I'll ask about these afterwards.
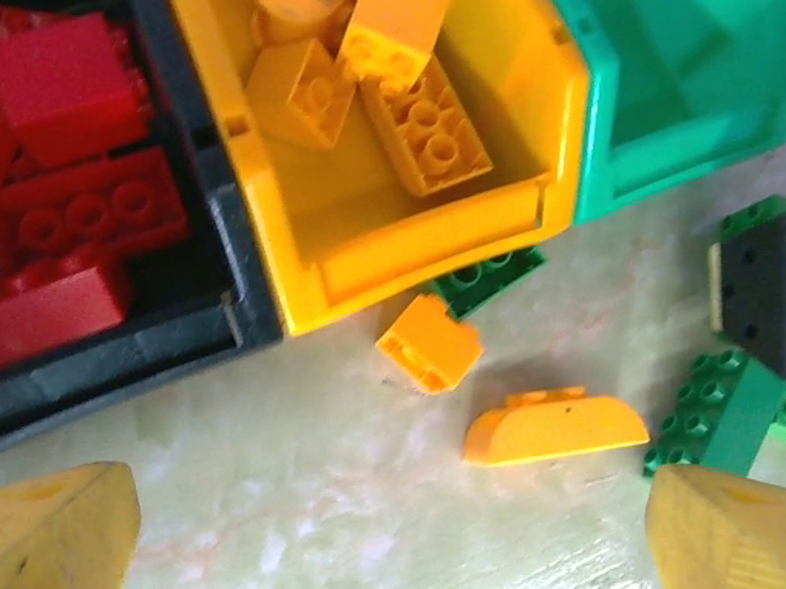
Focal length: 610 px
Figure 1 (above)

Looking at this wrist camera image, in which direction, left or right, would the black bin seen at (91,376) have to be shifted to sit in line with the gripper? right
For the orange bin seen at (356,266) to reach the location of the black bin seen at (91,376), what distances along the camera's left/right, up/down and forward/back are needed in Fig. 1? left 83 mm, down 35 mm and back 18 mm
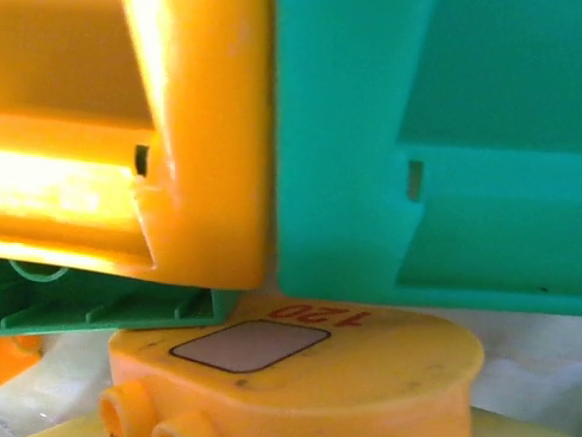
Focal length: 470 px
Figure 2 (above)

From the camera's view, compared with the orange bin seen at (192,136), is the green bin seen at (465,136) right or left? right
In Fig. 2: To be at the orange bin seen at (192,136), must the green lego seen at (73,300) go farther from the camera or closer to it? closer
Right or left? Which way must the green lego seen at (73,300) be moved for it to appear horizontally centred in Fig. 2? right
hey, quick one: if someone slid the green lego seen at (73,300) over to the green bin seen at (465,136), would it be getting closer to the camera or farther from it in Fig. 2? closer
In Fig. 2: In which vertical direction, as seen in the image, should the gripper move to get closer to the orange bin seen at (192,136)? up
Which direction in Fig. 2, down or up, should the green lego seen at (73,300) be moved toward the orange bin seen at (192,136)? up
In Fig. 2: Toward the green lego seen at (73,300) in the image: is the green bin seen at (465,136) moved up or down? down
